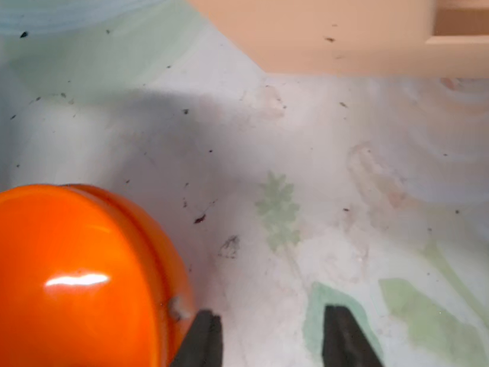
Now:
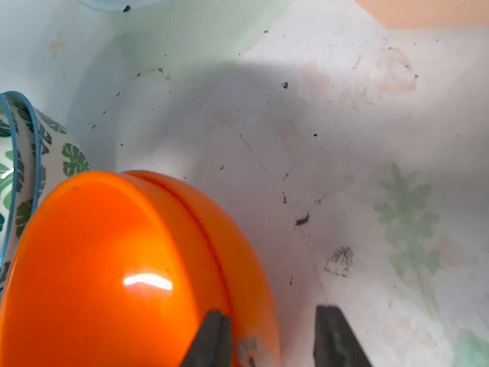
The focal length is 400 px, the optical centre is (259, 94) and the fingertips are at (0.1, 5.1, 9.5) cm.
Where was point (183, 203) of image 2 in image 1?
[121, 208]
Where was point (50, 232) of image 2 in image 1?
out of view
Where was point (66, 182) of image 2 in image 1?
out of view
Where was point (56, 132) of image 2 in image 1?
out of view
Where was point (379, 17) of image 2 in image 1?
[259, 64]
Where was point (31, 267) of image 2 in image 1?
out of view
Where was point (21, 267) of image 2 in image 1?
out of view
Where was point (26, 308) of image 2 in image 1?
out of view
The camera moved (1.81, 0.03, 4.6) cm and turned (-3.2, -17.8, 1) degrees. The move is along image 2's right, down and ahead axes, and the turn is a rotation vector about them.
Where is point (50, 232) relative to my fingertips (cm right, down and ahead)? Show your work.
Match in image 1: out of view, so can't triangulate
Depth by eye ≈ 15.4 cm
Right of the camera ≈ -8.1 cm
Down from the camera ≈ 4.9 cm
Offset = (right, down, depth) - fingertips = (-8.1, 4.9, 15.4) - (0.1, 5.1, 9.5) = (-8.2, -0.2, 5.9) cm
Would the fingertips close on that exact spot? no
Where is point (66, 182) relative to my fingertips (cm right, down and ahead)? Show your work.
Match in image 1: out of view, so can't triangulate
Depth by eye ≈ 14.3 cm
Right of the camera ≈ -6.9 cm
Down from the camera ≈ 2.9 cm
Offset = (right, down, depth) - fingertips = (-6.9, 2.9, 14.3) - (0.1, 5.1, 9.5) = (-7.0, -2.2, 4.8) cm
Would the fingertips close on that exact spot? no
